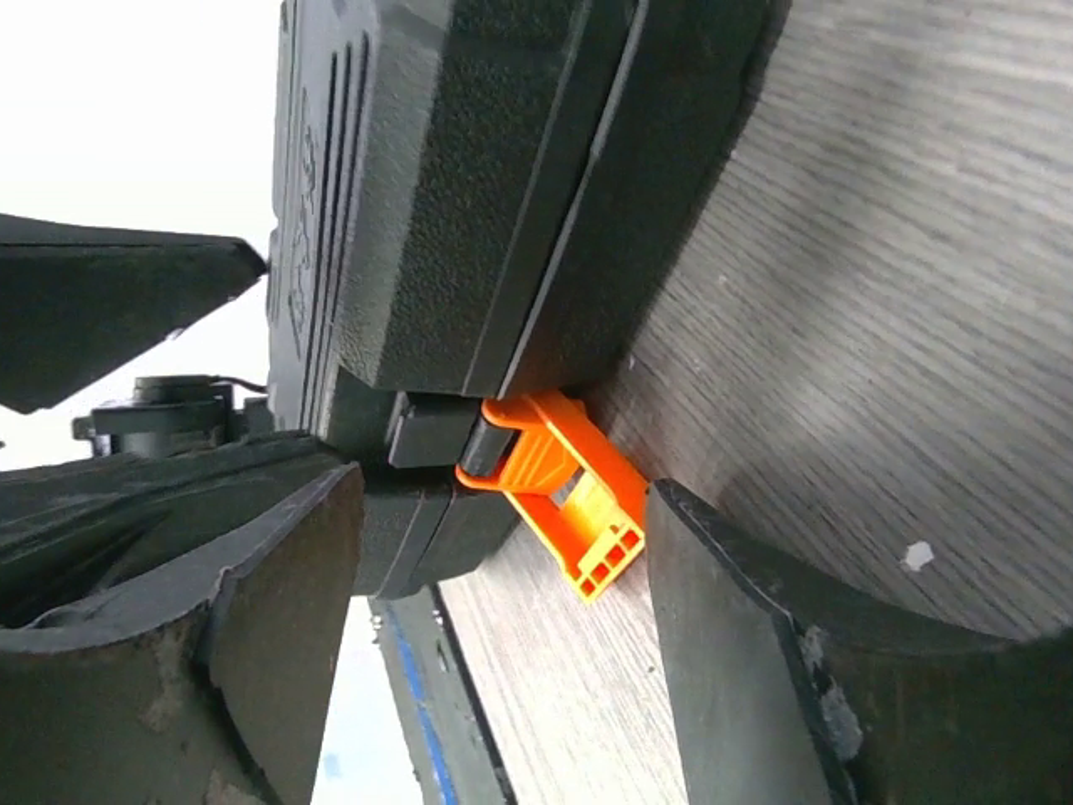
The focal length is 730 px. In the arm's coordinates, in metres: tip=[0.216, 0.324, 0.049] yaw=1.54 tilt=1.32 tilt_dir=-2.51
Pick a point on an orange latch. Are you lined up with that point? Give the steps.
Orange latch: pixel (592, 527)
Going straight down, the gripper lands at: (500, 487)
Error right in the picture ≈ -0.022 m (as if seen from straight overhead; perspective puts the point's pixel right of the landing spot)
Error up in the picture ≈ -0.014 m
Picture right, in the arm's axes = (cos(yaw), sin(yaw)) = (cos(1.54), sin(1.54)) = (0.031, 1.000)
Picture up, in the arm's axes = (-sin(yaw), cos(yaw)) = (-1.000, 0.031)
Move = error right * picture right + error up * picture up = -0.022 * (0.031, 1.000) + (-0.014) * (-1.000, 0.031) = (0.013, -0.022) m
Goal = tip + move = (0.216, 0.324) + (0.013, -0.022) = (0.229, 0.302) m
Length of the move = sqrt(0.013^2 + (-0.022)^2) = 0.026 m
Lined up (within 0.02 m)? 0.026 >= 0.02, so no
